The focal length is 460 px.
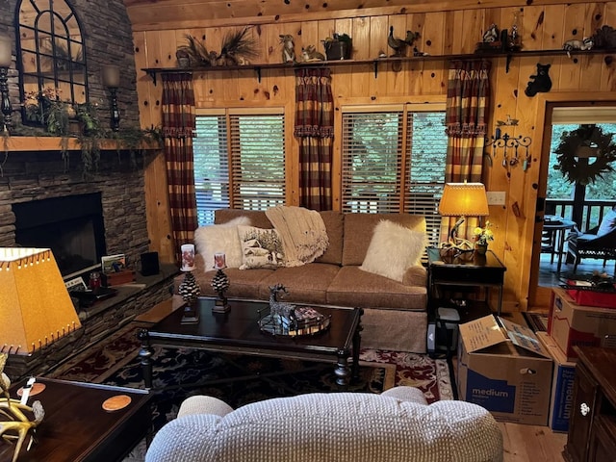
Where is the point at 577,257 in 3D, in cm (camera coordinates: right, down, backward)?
(262, 26, -446)

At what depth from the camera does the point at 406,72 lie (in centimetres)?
417

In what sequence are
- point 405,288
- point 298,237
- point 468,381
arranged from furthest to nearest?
point 298,237 → point 405,288 → point 468,381

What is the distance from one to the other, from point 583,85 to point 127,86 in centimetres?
423

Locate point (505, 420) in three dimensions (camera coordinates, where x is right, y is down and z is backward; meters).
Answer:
(1.11, 1.06, -2.58)

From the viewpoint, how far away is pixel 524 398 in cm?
254

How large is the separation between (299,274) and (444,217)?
4.87ft

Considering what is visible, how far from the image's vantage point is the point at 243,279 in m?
3.66

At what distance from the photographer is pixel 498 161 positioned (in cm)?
411

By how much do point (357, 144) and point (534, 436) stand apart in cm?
283

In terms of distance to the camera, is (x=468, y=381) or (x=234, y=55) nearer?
(x=468, y=381)

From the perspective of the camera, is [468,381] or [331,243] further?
[331,243]

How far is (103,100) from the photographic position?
14.1 feet

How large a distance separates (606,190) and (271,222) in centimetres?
304

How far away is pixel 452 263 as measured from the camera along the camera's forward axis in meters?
3.66

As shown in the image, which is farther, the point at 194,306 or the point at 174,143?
the point at 174,143

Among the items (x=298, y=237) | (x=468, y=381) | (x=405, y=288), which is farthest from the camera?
(x=298, y=237)

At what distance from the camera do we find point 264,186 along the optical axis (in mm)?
4680

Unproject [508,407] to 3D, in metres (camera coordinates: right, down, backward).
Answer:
(1.12, 0.99, -2.57)

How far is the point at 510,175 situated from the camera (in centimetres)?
412

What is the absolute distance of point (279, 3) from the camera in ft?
14.1

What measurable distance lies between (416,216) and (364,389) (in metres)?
1.72

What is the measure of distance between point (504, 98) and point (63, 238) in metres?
4.08
